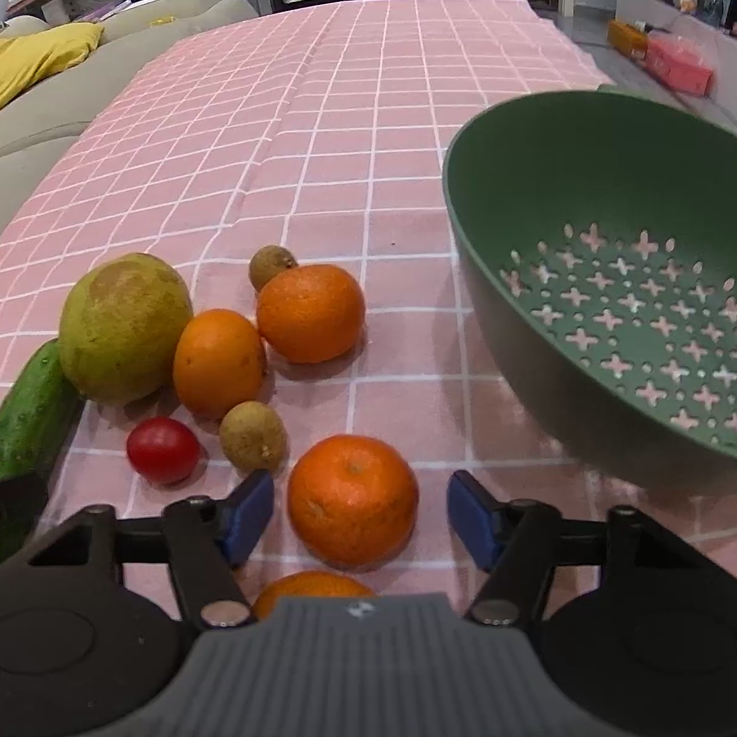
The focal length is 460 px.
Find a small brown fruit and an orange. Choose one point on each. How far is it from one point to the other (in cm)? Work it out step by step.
Small brown fruit: at (261, 266), depth ~ 21.5 cm
Orange: at (353, 494), depth ~ 13.3 cm
Offset across the image ~ 9.8 cm
Depth offset = 21.5 - 13.3 = 8.2 cm
Total distance = sqrt(offset across the image**2 + depth offset**2) = sqrt(9.8**2 + 8.2**2) = 12.8 cm
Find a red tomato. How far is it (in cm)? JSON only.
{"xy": [165, 449], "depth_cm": 16.5}
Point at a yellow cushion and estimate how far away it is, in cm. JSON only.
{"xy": [42, 60], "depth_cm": 71.9}
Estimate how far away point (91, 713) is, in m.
0.03
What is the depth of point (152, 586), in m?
0.15
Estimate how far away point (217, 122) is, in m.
0.37
